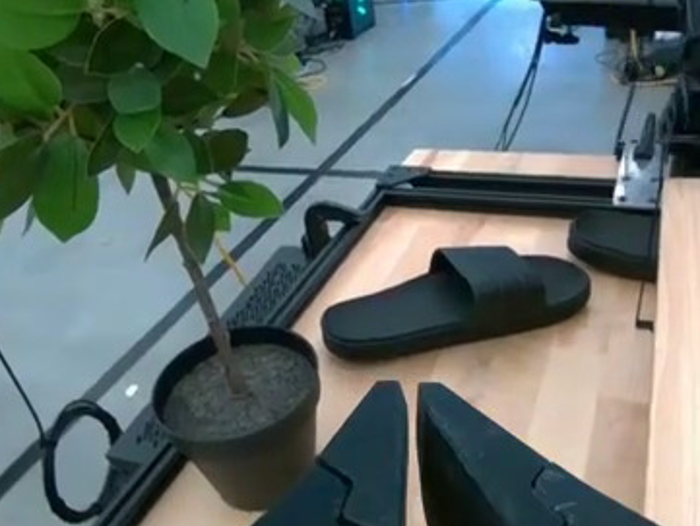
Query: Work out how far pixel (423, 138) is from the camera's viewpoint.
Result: Approx. 3.16 m
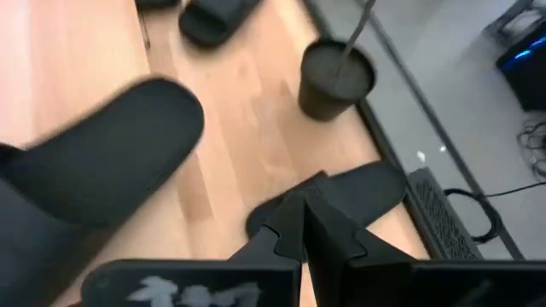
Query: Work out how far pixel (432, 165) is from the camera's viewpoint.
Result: Approx. 1.56 m
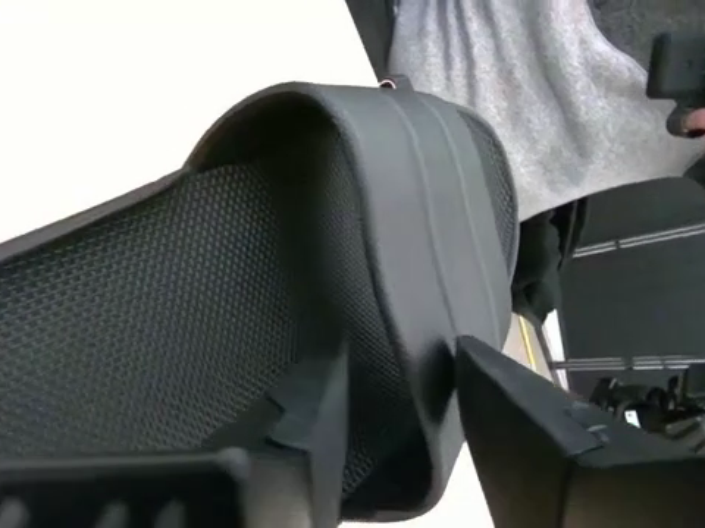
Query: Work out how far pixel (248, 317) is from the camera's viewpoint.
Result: Approx. 0.15 m
